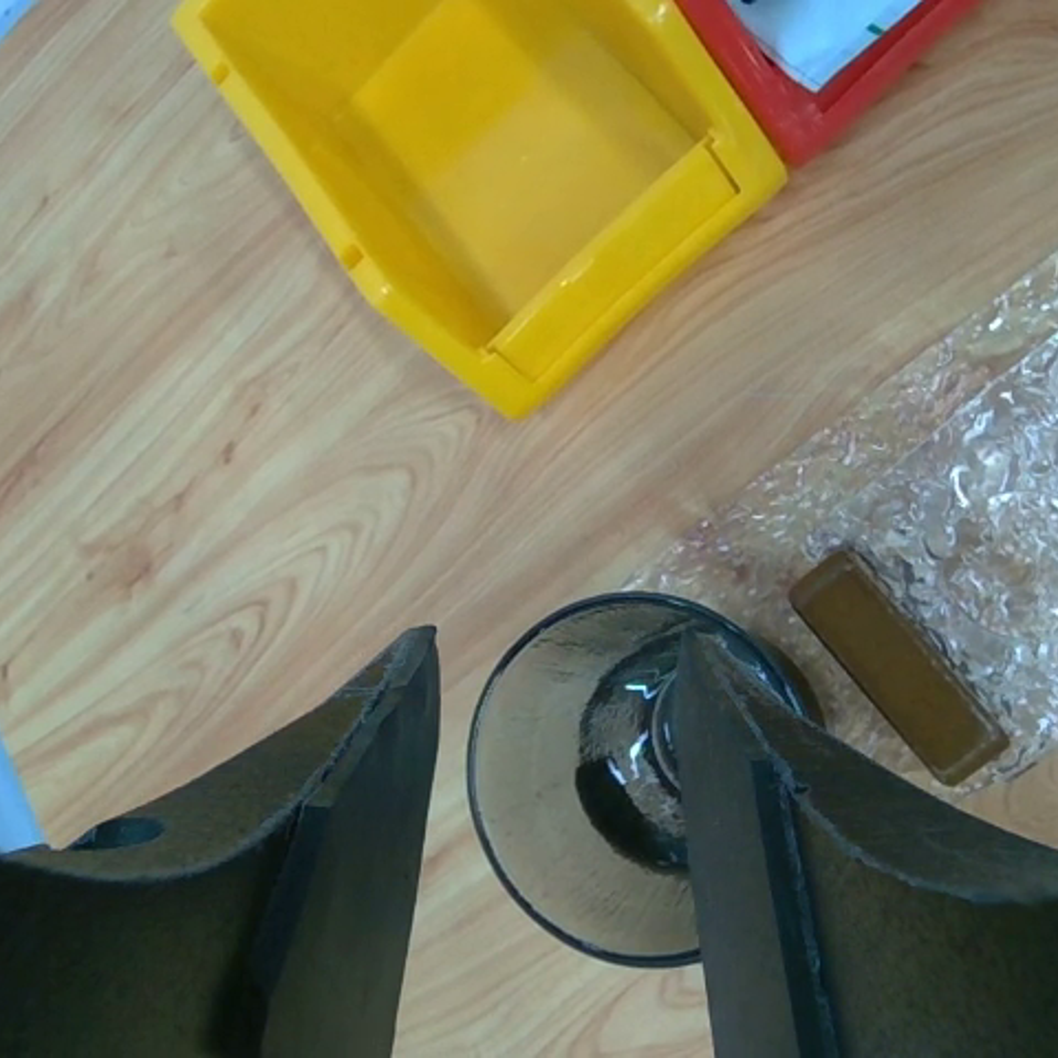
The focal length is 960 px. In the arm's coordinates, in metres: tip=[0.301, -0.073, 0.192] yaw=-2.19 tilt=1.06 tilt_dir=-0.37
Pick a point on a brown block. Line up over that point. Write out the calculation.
Brown block: pixel (860, 627)
Where the gripper would land: (775, 652)
Error right in the image ≈ 0.036 m
Error up in the image ≈ 0.006 m
Image right, in the arm's axes = (cos(yaw), sin(yaw)) = (cos(-2.19), sin(-2.19)) = (-0.580, -0.814)
Image up, in the arm's axes = (-sin(yaw), cos(yaw)) = (0.814, -0.580)
Move = error right × image right + error up × image up = 0.036 × (-0.580, -0.814) + 0.006 × (0.814, -0.580) = (-0.016, -0.033) m
New position = tip + move = (0.301, -0.073) + (-0.016, -0.033) = (0.285, -0.106) m
Distance to move = √((-0.016)² + (-0.033)²) = 0.037 m
Lined up before the move (within 0.02 m)? 0.037 ≥ 0.02, so no
